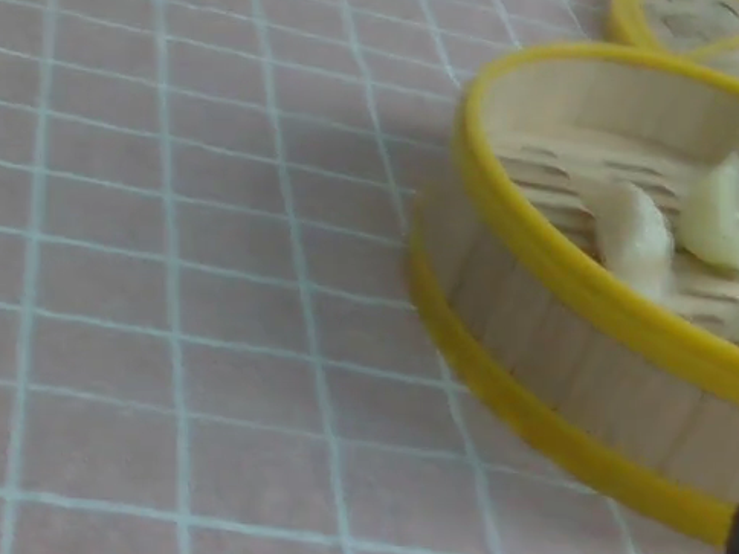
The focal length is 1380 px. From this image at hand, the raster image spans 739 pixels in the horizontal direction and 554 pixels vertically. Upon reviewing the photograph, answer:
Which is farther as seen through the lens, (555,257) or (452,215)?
(452,215)

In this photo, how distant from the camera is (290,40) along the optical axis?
2.159 feet

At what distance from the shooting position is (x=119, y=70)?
57.3cm

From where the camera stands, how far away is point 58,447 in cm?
38.8

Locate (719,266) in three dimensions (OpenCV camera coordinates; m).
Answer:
(0.134, -0.004, 0.540)

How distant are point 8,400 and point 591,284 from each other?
18.2 cm

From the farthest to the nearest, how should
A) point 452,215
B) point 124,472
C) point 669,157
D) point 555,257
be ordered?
point 669,157
point 452,215
point 555,257
point 124,472

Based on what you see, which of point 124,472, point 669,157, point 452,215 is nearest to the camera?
point 124,472

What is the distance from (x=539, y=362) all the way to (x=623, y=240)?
7.6 centimetres

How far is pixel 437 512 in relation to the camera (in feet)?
1.395

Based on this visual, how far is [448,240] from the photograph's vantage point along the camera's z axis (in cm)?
49.1

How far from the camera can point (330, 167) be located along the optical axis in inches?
22.59

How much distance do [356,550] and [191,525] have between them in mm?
50

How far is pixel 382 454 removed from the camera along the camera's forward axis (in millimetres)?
438

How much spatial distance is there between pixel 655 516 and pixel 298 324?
13.4 cm

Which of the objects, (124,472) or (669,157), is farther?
(669,157)

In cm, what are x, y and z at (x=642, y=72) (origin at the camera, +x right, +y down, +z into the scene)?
(11.5, -8.7, 59.3)

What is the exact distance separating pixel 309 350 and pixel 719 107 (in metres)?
0.236

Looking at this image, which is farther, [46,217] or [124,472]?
[46,217]

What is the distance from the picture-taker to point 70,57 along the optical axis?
56.8 cm

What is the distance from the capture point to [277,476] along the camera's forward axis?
0.412 meters

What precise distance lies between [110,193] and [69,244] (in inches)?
1.52

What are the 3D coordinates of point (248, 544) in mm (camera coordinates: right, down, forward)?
(-34, 75, 386)
